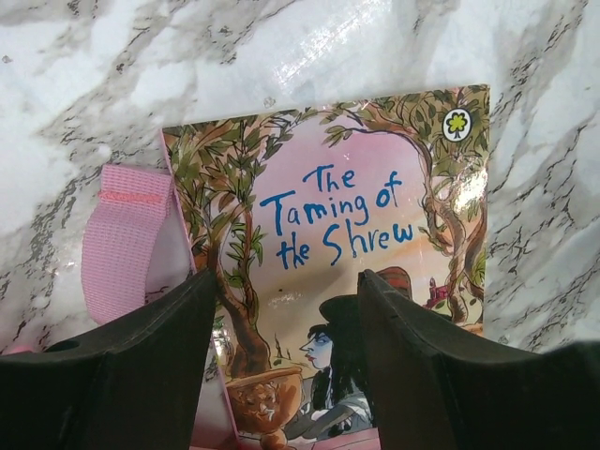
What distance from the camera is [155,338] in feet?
0.282

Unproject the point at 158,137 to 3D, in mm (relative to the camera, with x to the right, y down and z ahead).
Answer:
(-54, -35, 138)

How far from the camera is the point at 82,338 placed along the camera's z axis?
7.8 centimetres

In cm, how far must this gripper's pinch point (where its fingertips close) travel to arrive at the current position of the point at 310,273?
1.5

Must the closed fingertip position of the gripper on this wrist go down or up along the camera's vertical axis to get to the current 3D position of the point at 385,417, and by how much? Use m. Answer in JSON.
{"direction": "down", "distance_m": 0.032}

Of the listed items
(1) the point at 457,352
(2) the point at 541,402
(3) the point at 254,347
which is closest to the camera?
(2) the point at 541,402

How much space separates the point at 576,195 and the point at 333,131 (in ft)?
0.457

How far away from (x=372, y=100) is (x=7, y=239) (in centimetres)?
14.8

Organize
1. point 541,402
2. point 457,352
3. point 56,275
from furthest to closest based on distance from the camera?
point 56,275 > point 457,352 > point 541,402

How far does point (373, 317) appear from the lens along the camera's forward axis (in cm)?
11.4

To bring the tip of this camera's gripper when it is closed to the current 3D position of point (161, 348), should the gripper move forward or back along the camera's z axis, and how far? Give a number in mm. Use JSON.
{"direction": "back", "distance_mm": 59}

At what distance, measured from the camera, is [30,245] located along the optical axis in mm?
138

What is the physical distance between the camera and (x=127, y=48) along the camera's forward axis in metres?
0.128

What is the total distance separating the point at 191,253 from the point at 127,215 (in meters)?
0.028

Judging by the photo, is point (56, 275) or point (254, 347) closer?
point (56, 275)

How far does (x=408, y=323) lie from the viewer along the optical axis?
8.9cm

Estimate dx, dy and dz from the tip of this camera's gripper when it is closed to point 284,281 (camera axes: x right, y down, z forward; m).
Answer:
(-0.001, 0.004, 0.010)

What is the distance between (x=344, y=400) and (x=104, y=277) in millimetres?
125

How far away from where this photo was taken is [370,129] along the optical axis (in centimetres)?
14.6

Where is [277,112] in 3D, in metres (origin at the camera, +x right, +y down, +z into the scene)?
(-0.010, -0.044, 0.139)

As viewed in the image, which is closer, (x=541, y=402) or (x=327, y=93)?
(x=541, y=402)

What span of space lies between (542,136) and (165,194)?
0.570ft

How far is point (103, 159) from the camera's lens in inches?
5.35

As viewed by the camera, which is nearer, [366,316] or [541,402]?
[541,402]

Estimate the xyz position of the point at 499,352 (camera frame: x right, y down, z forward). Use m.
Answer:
(0.036, 0.023, 0.067)

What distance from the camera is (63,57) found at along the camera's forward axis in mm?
125

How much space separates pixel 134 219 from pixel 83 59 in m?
0.058
